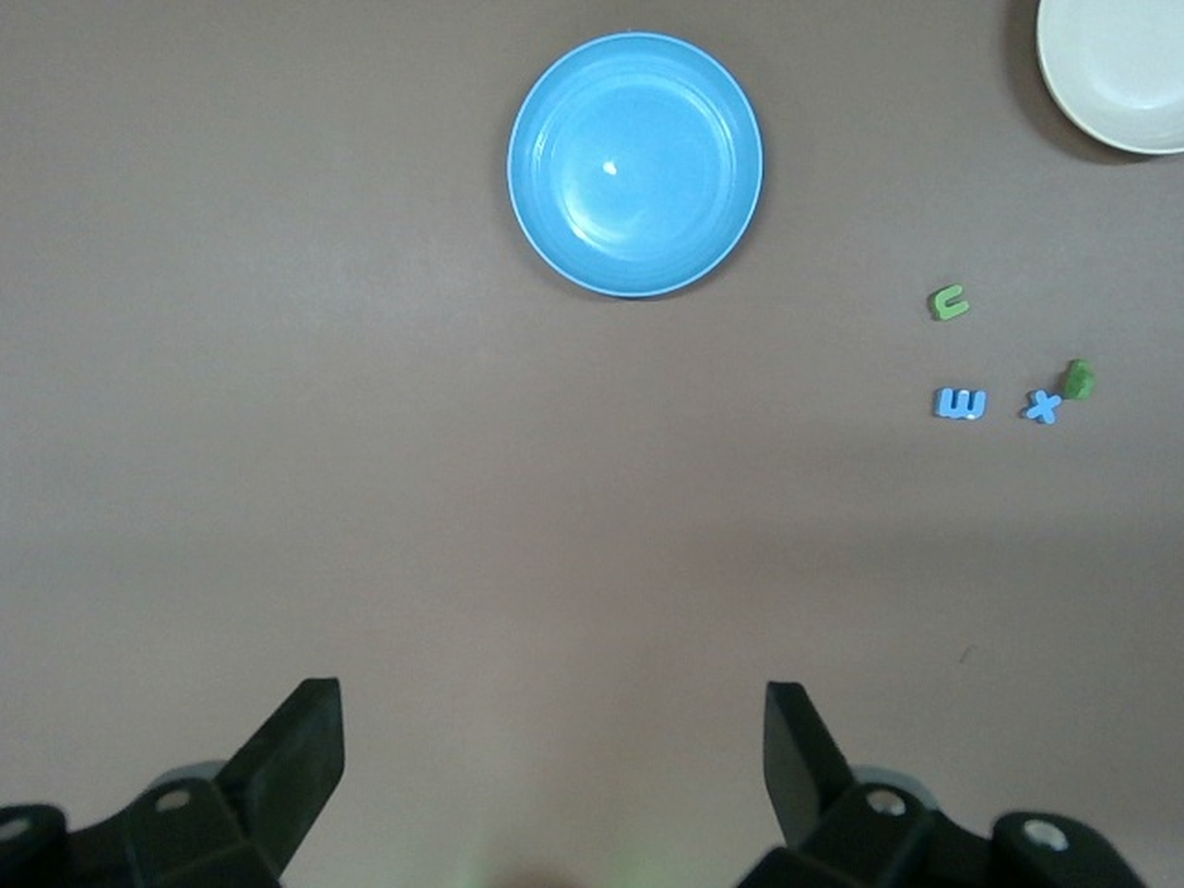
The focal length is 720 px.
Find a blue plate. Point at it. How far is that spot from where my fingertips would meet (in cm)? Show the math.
Where the fingertips would meet: at (552, 723), depth ~ 16.4 cm
Blue plate: at (635, 161), depth ~ 57.8 cm
Forward = object depth - fingertip depth = 57.8 - 16.4 = 41.4 cm
Right of the fingertips ~ 4.1 cm
Down from the fingertips ~ -29.7 cm
Total distance = sqrt(forward**2 + right**2 + down**2) = sqrt(41.4**2 + 4.1**2 + (-29.7)**2) = 51.1 cm
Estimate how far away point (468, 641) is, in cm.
64.9
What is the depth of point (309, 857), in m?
0.689
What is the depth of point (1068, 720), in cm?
63.7
